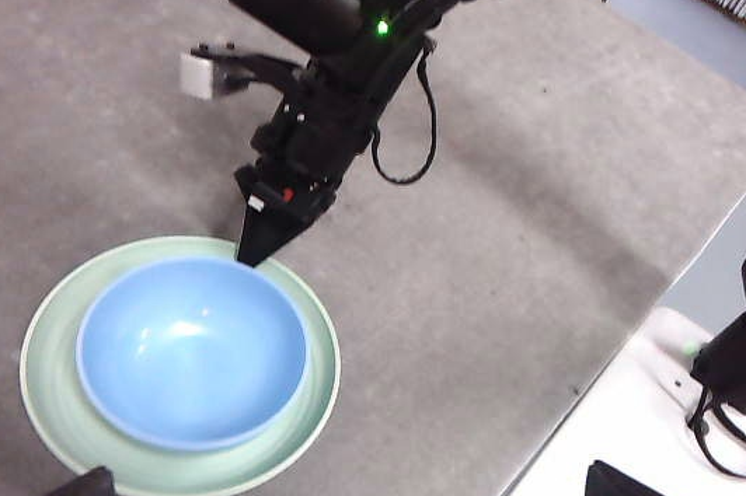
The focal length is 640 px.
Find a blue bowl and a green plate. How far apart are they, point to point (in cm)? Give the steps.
Blue bowl: at (191, 355), depth ≈ 43.0 cm
Green plate: at (156, 475), depth ≈ 36.9 cm
Gap across the image ≈ 6.7 cm
Depth gap = 43.0 − 36.9 = 6.1 cm
Total distance = √(gap across the image² + depth gap²) = √(6.7² + 6.1²) = 9.1 cm
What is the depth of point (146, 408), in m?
0.40
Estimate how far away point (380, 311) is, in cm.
50.2
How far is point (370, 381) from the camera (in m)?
0.46
